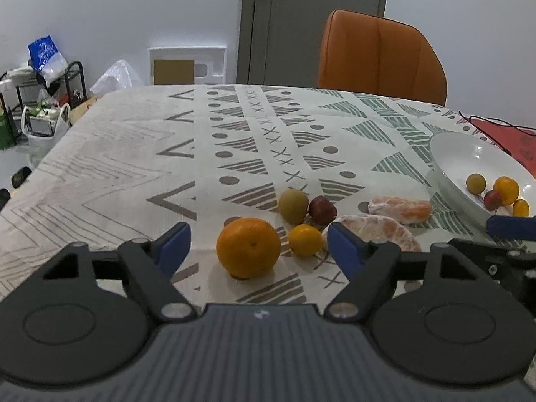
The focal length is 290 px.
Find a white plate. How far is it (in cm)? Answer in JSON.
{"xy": [459, 154], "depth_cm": 32.8}
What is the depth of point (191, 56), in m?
1.541
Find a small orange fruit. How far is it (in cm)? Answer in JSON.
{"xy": [247, 243], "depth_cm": 17.4}
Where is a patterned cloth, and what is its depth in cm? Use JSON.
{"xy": [153, 158], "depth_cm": 28.8}
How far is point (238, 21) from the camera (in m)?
1.494
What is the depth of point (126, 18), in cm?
138.1
